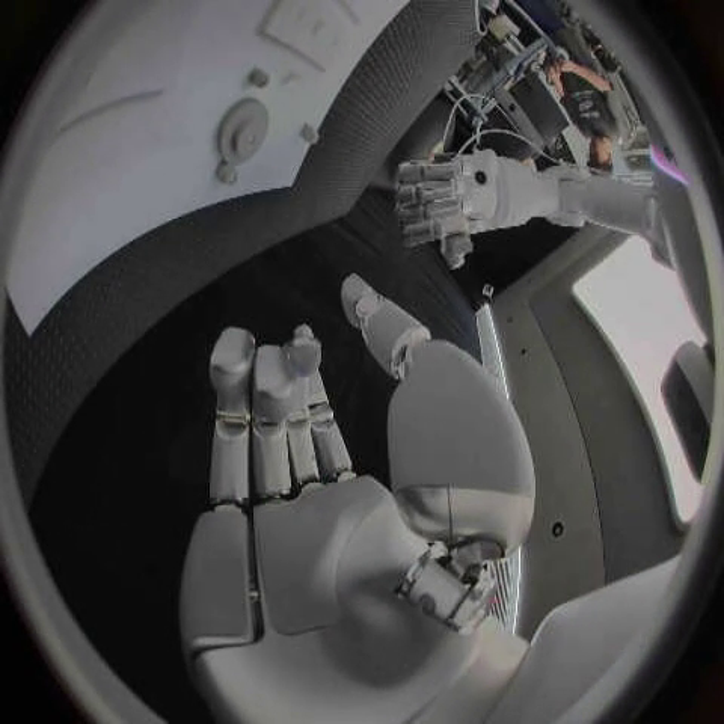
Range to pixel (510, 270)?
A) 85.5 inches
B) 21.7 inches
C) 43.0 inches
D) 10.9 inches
A
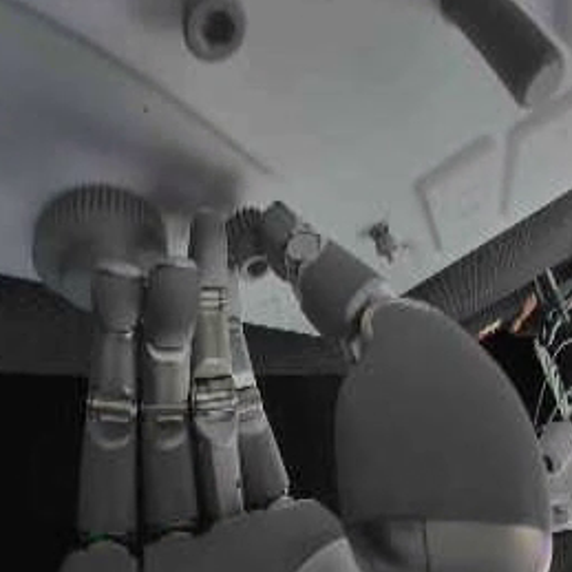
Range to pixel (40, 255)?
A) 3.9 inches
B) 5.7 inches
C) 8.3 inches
A
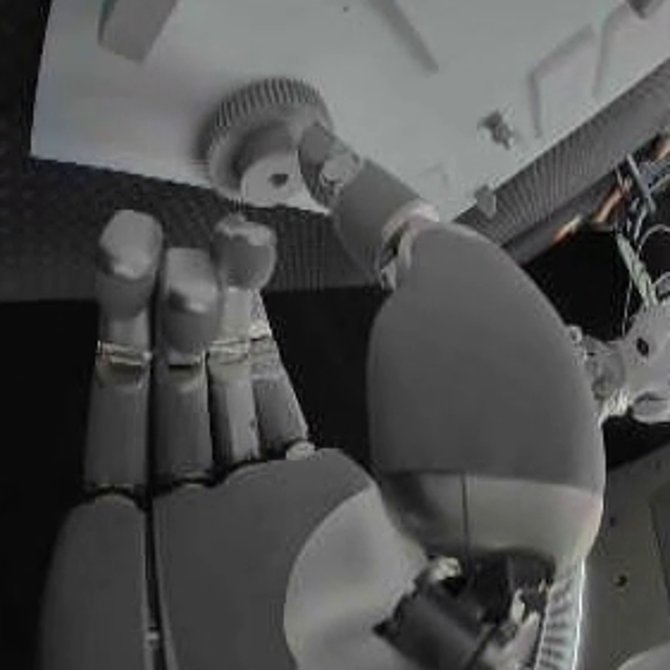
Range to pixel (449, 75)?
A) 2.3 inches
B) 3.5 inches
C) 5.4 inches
C
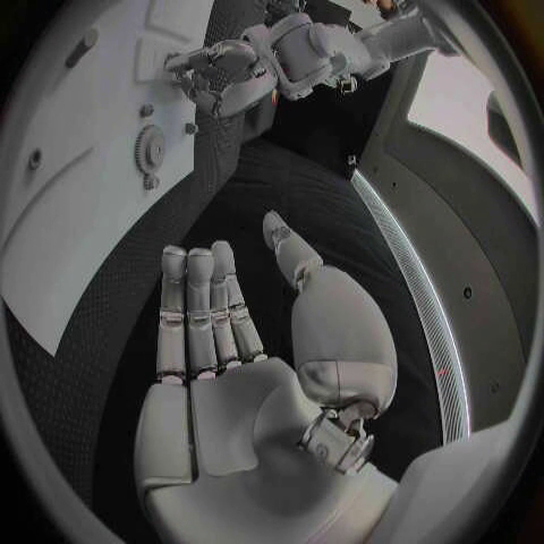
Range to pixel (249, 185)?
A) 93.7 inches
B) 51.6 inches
B
